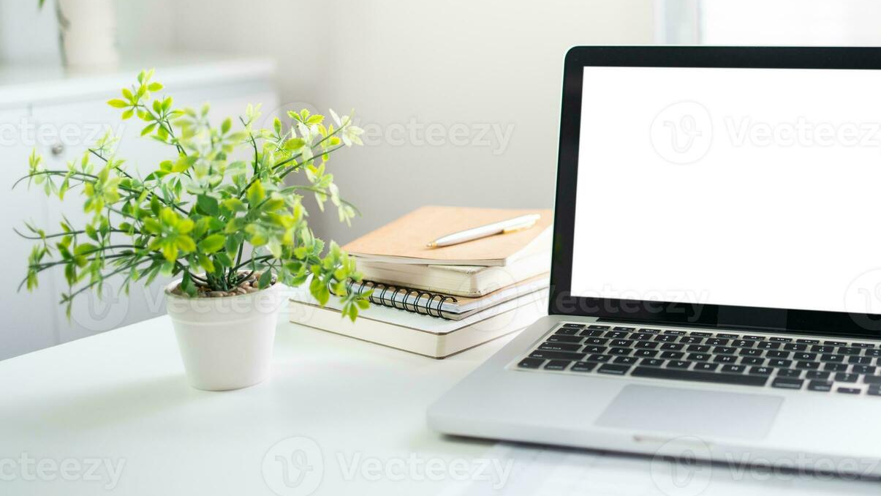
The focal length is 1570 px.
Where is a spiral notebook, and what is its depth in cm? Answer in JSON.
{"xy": [444, 301], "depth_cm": 115.6}
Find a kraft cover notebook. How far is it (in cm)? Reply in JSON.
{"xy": [447, 222], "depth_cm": 127.5}
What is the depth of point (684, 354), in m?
1.059
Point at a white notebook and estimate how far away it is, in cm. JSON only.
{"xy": [424, 326], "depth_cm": 114.0}
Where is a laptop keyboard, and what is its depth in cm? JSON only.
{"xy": [736, 361], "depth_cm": 104.6}
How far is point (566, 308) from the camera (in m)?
1.138
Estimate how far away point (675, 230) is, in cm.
112.9
